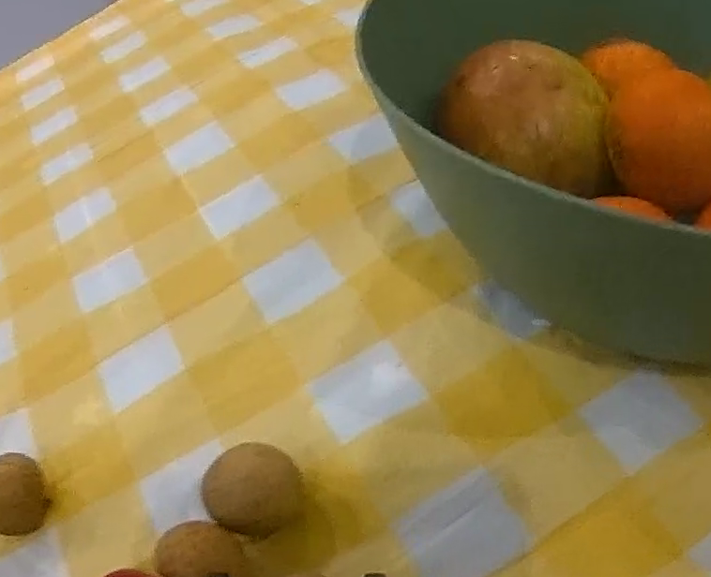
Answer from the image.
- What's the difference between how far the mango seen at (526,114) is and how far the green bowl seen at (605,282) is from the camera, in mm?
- Around 53 millimeters, I think.
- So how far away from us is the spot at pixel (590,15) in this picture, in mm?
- The depth is 262 millimeters.
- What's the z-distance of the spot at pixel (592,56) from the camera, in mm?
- It's about 240 millimeters away.
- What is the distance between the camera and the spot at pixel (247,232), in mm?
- Depth: 273 millimeters.
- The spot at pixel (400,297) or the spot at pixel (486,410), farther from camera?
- I'd go with the spot at pixel (400,297).
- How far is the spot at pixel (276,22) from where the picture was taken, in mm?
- 398 millimeters, roughly.
